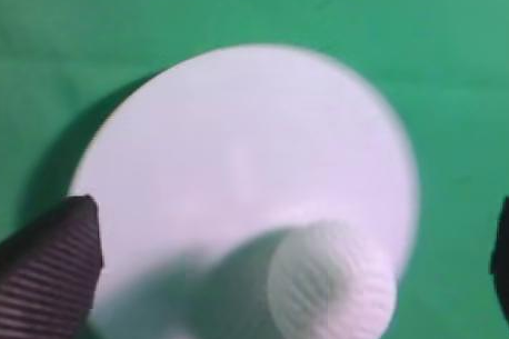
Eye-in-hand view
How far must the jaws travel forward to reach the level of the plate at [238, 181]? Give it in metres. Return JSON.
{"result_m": 0.066}
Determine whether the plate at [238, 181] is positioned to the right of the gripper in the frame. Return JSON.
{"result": false}
